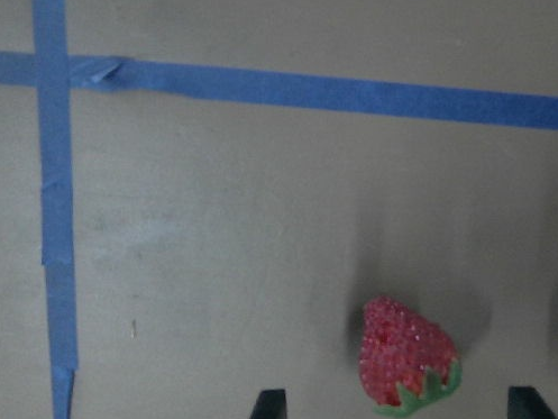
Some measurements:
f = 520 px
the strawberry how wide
2.9 centimetres
